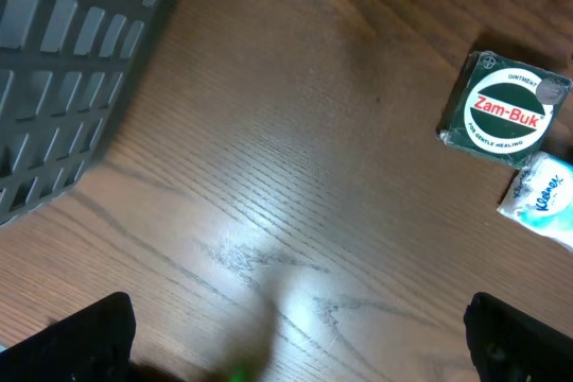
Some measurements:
Q1. Gripper needs to go left or right to reach the dark green Zam-Buk tin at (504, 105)?
A1. right

Q2. Should you shift left or right to be lined up with the light blue packet?
A2. right

